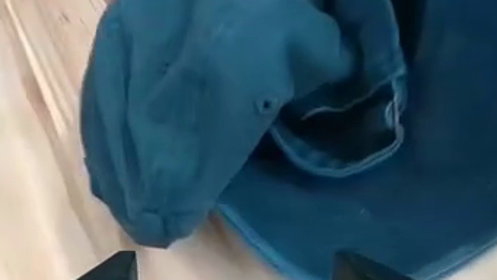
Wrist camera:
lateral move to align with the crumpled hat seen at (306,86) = Right by 3.4 centimetres
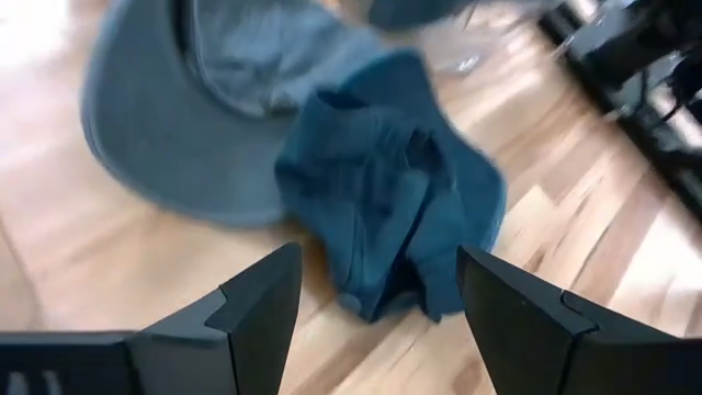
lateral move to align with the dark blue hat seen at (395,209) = Right by 2.0 centimetres
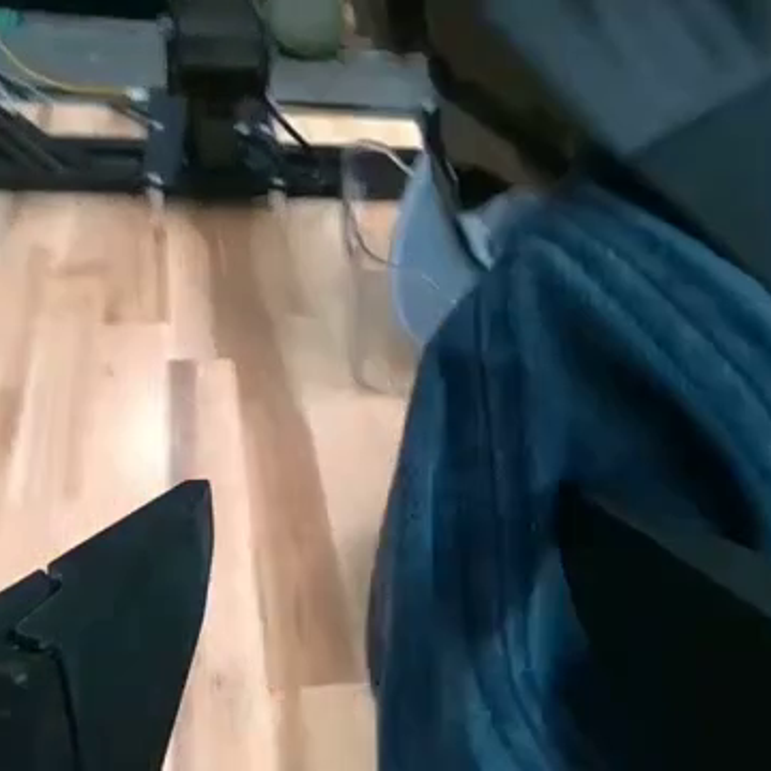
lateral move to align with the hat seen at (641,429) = Right by 3.5 centimetres
